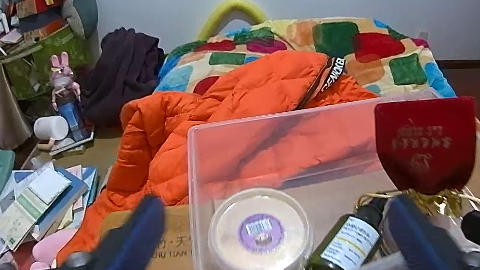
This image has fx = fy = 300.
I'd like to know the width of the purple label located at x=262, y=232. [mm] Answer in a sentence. To grasp the purple label located at x=262, y=232, the gripper must open about 29 mm.
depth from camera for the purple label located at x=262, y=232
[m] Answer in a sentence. Looking through the camera, the purple label located at x=262, y=232 is about 0.179 m away.
